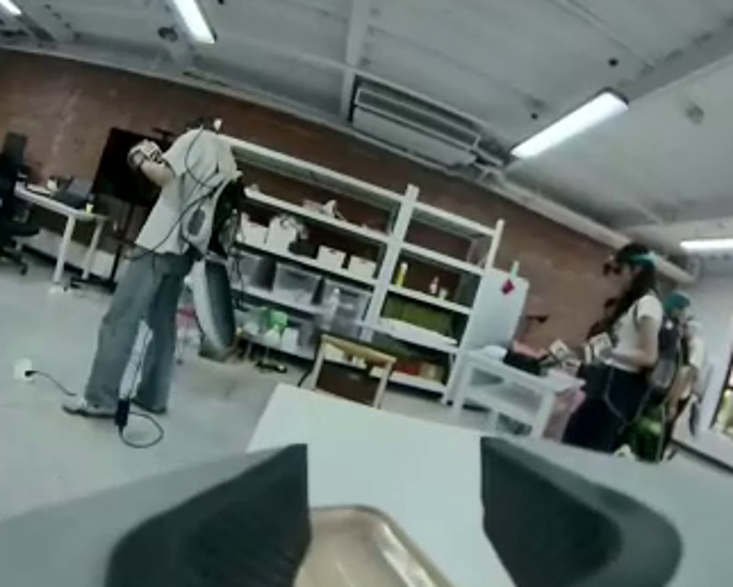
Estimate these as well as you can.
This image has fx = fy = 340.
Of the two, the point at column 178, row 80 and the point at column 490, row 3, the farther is the point at column 178, row 80.
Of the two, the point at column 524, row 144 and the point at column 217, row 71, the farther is the point at column 217, row 71.
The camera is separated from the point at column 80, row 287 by 2.83 m.
